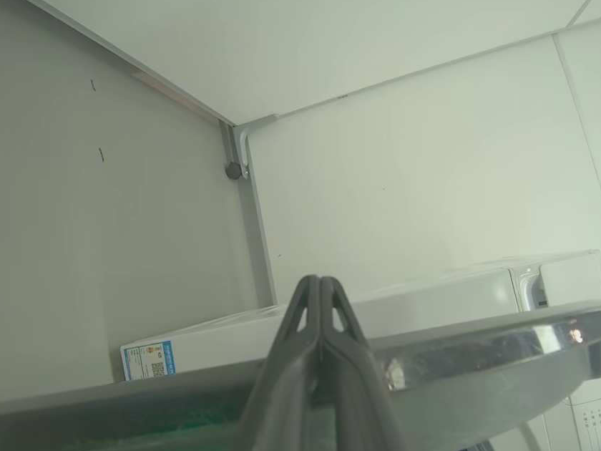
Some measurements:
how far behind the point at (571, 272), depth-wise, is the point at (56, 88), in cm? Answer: About 20.7 cm
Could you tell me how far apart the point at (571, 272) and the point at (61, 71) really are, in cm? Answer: About 89.9 cm
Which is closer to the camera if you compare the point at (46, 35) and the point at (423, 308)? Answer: The point at (423, 308)
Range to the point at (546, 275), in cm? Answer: About 44.9 cm
